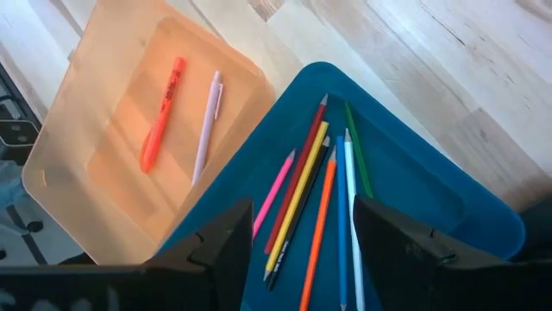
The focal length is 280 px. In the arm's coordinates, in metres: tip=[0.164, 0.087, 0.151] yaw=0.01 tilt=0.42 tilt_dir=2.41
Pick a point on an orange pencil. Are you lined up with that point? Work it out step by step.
Orange pencil: pixel (330, 171)
Where the gripper would land: (340, 164)
Error right in the image ≈ -0.009 m
Error up in the image ≈ -0.007 m
Image right, in the arm's axes = (cos(yaw), sin(yaw)) = (cos(0.01), sin(0.01)) = (1.000, 0.010)
Image up, in the arm's axes = (-sin(yaw), cos(yaw)) = (-0.010, 1.000)
Move = error right × image right + error up × image up = -0.009 × (1.000, 0.010) + (-0.007) × (-0.010, 1.000) = (-0.009, -0.007) m
Goal = tip + move = (0.164, 0.087) + (-0.009, -0.007) = (0.155, 0.080) m
Distance to move = √((-0.009)² + (-0.007)²) = 0.011 m
Lined up (within 0.02 m)? 0.011 < 0.02, so yes
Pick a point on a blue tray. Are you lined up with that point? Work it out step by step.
Blue tray: pixel (420, 184)
Where the gripper would land: (340, 164)
Error right in the image ≈ 0.070 m
Error up in the image ≈ -0.016 m
Image right, in the arm's axes = (cos(yaw), sin(yaw)) = (cos(0.01), sin(0.01)) = (1.000, 0.010)
Image up, in the arm's axes = (-sin(yaw), cos(yaw)) = (-0.010, 1.000)
Move = error right × image right + error up × image up = 0.070 × (1.000, 0.010) + (-0.016) × (-0.010, 1.000) = (0.070, -0.015) m
Goal = tip + move = (0.164, 0.087) + (0.070, -0.015) = (0.234, 0.072) m
Distance to move = √(0.070² + (-0.015)²) = 0.072 m
Lined up (within 0.02 m)? 0.072 ≥ 0.02, so no
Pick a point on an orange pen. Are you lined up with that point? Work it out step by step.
Orange pen: pixel (152, 142)
Where the gripper would land: (340, 164)
Error right in the image ≈ -0.218 m
Error up in the image ≈ 0.018 m
Image right, in the arm's axes = (cos(yaw), sin(yaw)) = (cos(0.01), sin(0.01)) = (1.000, 0.010)
Image up, in the arm's axes = (-sin(yaw), cos(yaw)) = (-0.010, 1.000)
Move = error right × image right + error up × image up = -0.218 × (1.000, 0.010) + 0.018 × (-0.010, 1.000) = (-0.218, 0.016) m
Goal = tip + move = (0.164, 0.087) + (-0.218, 0.016) = (-0.054, 0.103) m
Distance to move = √((-0.218)² + 0.016²) = 0.219 m
Lined up (within 0.02 m)? 0.219 ≥ 0.02, so no
